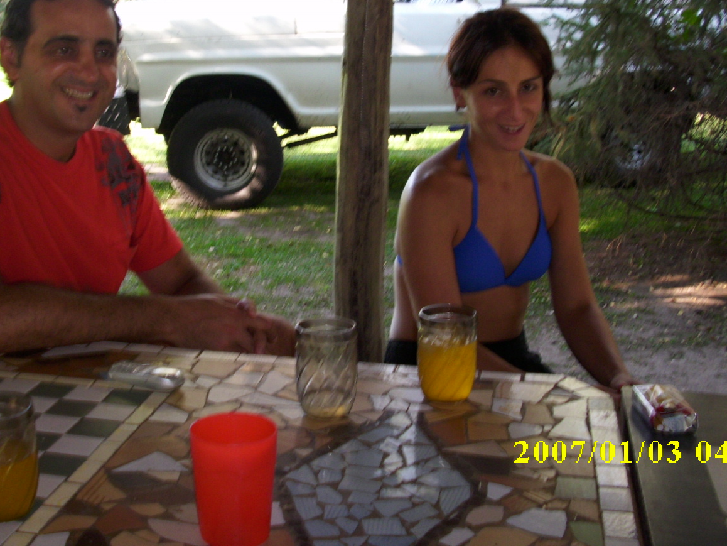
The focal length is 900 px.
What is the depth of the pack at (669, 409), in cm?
117.0
